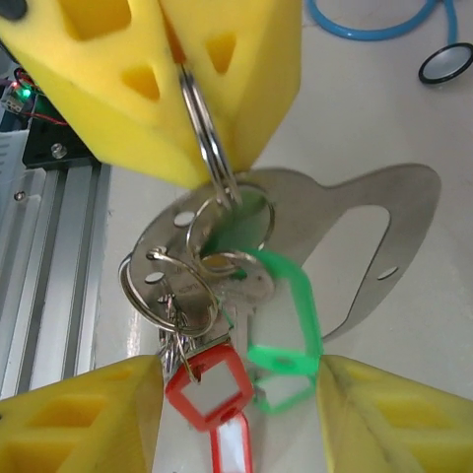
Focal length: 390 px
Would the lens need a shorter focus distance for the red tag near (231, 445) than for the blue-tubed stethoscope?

yes

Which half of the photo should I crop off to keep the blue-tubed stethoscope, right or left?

left

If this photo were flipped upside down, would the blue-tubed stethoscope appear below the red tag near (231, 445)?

yes

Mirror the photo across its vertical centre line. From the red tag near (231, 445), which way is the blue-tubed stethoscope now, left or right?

left

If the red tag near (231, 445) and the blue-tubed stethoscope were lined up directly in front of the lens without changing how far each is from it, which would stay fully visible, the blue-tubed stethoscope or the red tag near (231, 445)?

the red tag

